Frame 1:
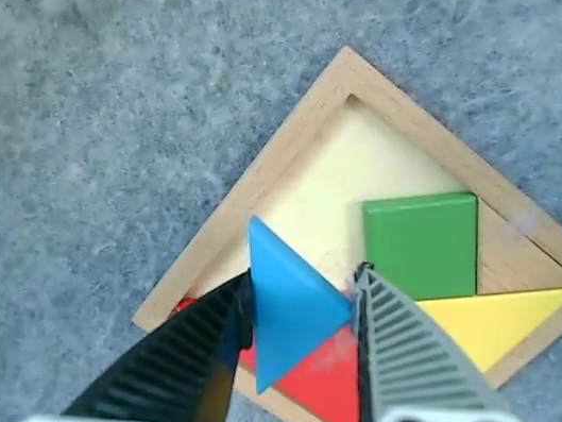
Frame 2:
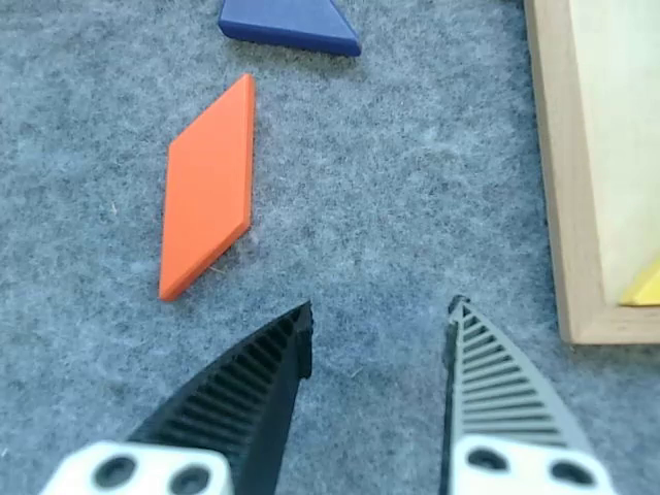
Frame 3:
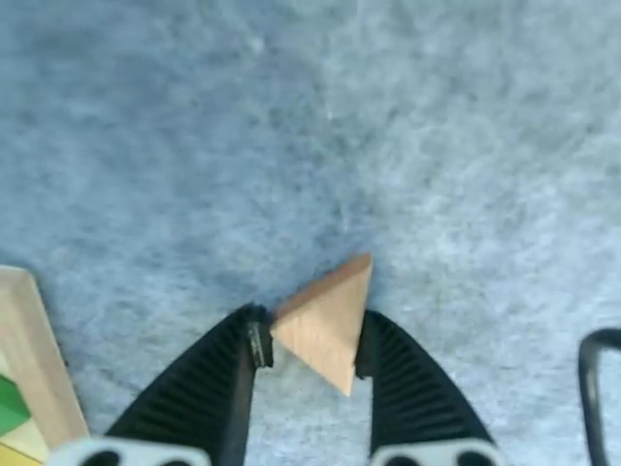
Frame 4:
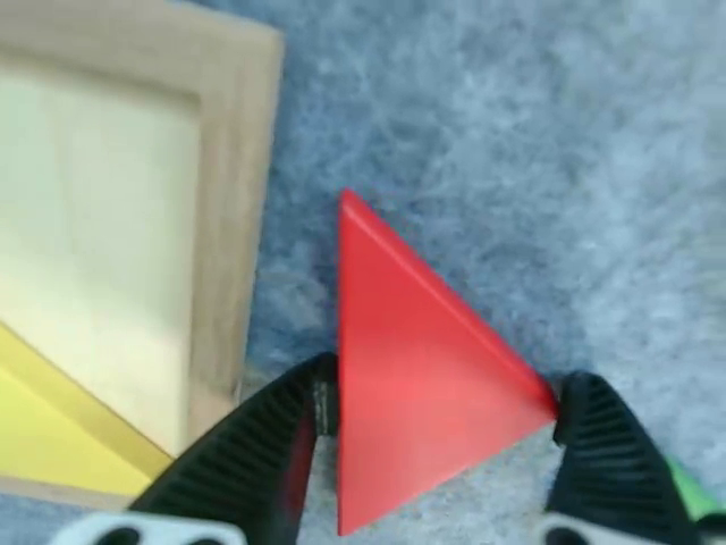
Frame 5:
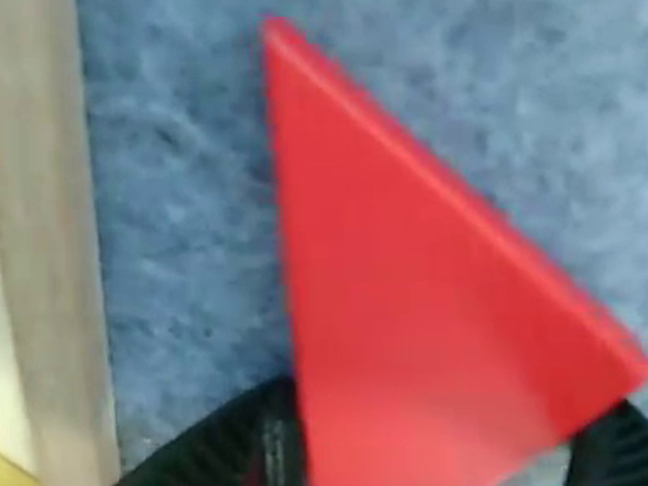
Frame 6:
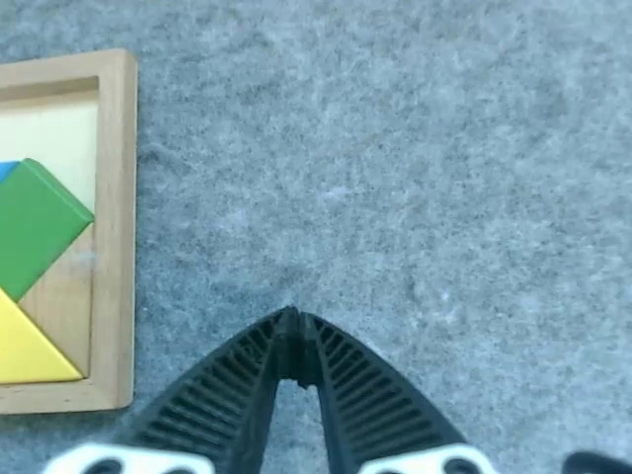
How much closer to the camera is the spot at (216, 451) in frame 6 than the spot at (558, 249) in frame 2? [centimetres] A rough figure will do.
5 cm
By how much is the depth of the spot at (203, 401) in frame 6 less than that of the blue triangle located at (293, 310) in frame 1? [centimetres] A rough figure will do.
4 cm
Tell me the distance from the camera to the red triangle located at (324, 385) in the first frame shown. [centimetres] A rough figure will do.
18 cm
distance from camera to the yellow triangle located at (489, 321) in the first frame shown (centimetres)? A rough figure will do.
16 cm
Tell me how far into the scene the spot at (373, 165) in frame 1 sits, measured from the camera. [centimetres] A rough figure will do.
16 cm
